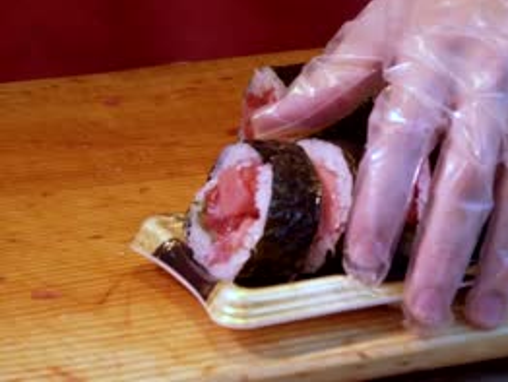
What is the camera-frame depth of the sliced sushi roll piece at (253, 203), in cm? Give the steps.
Edges: (253, 140), (253, 286)
Actual size across the view ≈ 5.4 cm
Apparent size = 286 - 140 = 146 px
Focal length ≈ 2180 px
Depth = focal length · actual size / apparent size = 2180 · 5.4 / 146 = 80.6 cm
